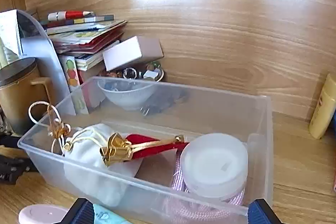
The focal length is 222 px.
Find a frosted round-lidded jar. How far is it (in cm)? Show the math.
Pixel: (214, 165)
Edge pixels: (180, 167), (247, 167)
Span in pixels = 247 - 180 = 67 px
Real span ≈ 6.3 cm
Depth = focal length × real span / span in pixels = 222 × 6.3 / 67 = 20.9 cm
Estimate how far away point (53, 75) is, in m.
0.311
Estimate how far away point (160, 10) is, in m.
0.303
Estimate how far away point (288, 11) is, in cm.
23.3
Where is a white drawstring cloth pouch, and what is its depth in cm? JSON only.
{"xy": [94, 157], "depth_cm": 22.5}
